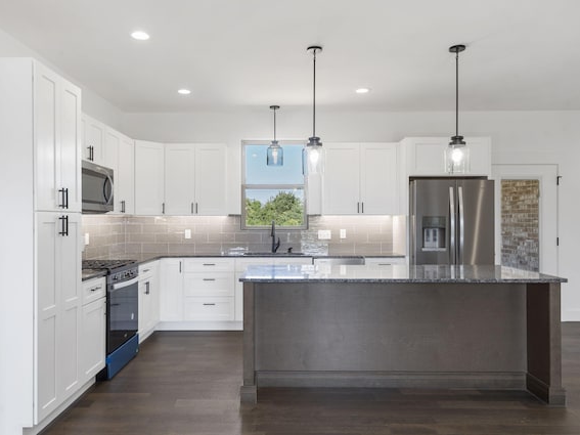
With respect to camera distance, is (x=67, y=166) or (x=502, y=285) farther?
(x=502, y=285)

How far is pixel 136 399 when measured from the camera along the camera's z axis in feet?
10.3

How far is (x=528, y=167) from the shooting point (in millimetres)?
5640

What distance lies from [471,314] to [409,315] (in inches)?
18.7

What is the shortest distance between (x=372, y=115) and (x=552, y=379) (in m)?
3.63

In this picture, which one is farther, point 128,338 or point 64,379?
point 128,338

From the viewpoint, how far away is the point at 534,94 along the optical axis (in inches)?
192

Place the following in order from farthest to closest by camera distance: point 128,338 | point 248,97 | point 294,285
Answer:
point 248,97 > point 128,338 > point 294,285

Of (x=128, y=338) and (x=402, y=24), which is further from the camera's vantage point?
(x=128, y=338)

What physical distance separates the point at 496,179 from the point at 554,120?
1069 mm

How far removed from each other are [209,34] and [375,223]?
3339mm

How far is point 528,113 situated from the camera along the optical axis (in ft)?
18.5

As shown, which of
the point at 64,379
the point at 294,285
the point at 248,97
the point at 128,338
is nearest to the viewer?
the point at 64,379

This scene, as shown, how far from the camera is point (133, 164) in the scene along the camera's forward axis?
501 cm

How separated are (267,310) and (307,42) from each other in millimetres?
2131

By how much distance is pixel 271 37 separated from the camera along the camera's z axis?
10.7 feet

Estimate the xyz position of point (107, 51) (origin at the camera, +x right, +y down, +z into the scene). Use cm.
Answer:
(-153, -139, 352)

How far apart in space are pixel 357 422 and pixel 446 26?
283cm

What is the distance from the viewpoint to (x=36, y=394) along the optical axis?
247cm

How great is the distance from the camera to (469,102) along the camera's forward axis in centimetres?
519

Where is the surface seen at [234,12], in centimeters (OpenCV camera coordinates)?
(-38, -139, 287)

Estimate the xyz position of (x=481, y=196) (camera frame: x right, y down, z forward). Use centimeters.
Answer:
(219, -25, 495)

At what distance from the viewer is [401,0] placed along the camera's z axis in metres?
2.74
